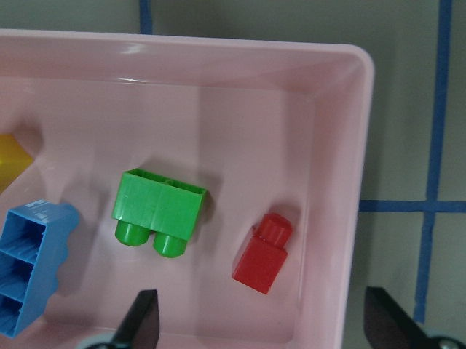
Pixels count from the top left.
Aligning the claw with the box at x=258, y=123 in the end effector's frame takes 1 cm right and 9 cm up.
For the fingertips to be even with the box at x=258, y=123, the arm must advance 13 cm.
